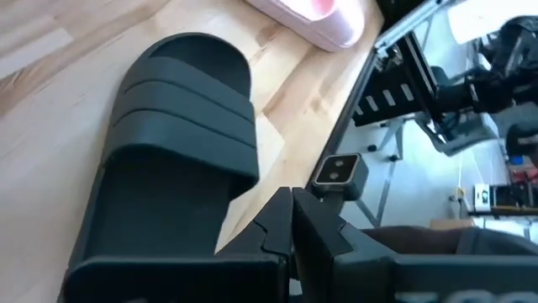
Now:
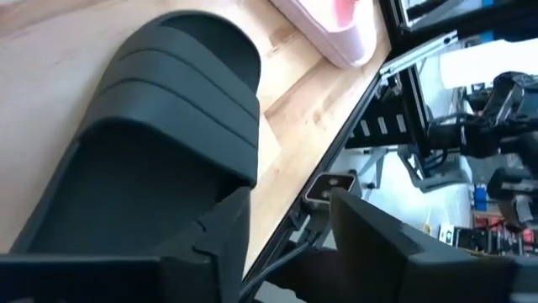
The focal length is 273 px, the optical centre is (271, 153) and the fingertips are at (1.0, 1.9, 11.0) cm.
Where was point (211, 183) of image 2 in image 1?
[221, 185]
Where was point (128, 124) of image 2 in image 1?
[141, 147]
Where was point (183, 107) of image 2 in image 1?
[184, 125]
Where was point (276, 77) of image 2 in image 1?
[269, 74]
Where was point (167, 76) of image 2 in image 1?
[165, 101]
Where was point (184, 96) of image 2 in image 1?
[183, 115]
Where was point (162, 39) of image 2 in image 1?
[155, 69]
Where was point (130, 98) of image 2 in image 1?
[139, 125]
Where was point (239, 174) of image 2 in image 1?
[243, 173]
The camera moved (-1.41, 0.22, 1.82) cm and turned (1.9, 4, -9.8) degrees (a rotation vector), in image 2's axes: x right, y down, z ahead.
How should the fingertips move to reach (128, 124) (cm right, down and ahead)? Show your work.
In image 1: (141, 147)
Lens distortion: small
Without the rotation = (141, 147) rotated by (-1.9, -4, 9.8) degrees = (119, 131)
Shift in x = 119 - 128 = -9 px, too small to triangulate
Estimated depth ≈ 11.6 cm
Right of the camera = (x - centre x) × depth / focal length = (128 - 271) × 11.6 / 273 = -6.1 cm
Down from the camera = (y - centre y) × depth / focal length = (124 - 153) × 11.6 / 273 = -1.2 cm
From the fingertips = (right, down, depth) - fingertips = (-6.1, -1.2, 11.6) - (1.0, 1.9, 11.0) = (-7.1, -3.1, 0.6) cm
Is that point where the fingertips would close? no
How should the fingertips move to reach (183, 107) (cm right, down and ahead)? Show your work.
In image 1: (184, 125)
Lens distortion: small
Without the rotation = (184, 125) rotated by (-1.9, -4, 9.8) degrees = (168, 117)
Shift in x = 168 - 183 = -15 px
Pixels from centre = 168 - 271 = -103 px
Depth = (focal length × move right - pixels from centre × move ahead) / shift = (273 × (-1.41) - (-103) × 1.82) / (-15) = (-384.93 - (-187.46)) / (-15) = -197.47 / (-15) = 13.2 cm
Right of the camera = (x - centre x) × depth / focal length = (183 - 271) × 13.2 / 273 = -4.3 cm
Down from the camera = (y - centre y) × depth / focal length = (107 - 153) × 13.2 / 273 = -2.2 cm
From the fingertips = (right, down, depth) - fingertips = (-4.3, -2.2, 13.2) - (1.0, 1.9, 11.0) = (-5.3, -4.1, 2.2) cm
Is that point where the fingertips would close? no
